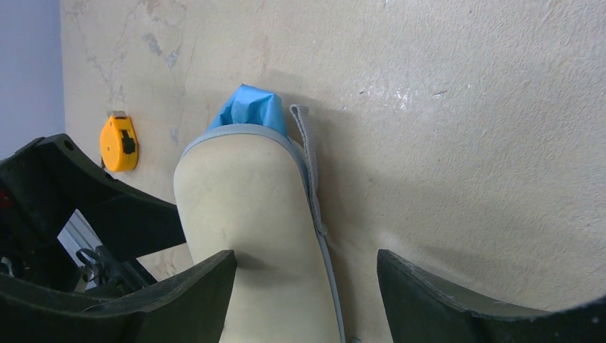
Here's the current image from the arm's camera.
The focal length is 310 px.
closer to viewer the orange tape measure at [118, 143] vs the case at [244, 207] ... the case
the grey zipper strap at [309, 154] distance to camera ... 18 cm
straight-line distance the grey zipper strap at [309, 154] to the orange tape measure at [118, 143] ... 26 cm
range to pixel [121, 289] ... 40 cm
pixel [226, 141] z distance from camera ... 15 cm
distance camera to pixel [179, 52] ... 28 cm
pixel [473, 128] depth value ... 14 cm
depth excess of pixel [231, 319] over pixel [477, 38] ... 2 cm
